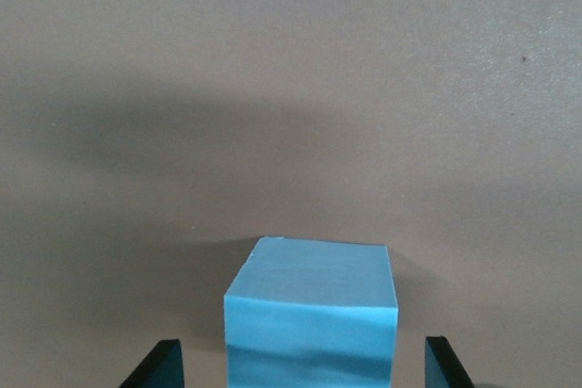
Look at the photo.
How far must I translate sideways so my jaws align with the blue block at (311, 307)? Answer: 4 millimeters right.
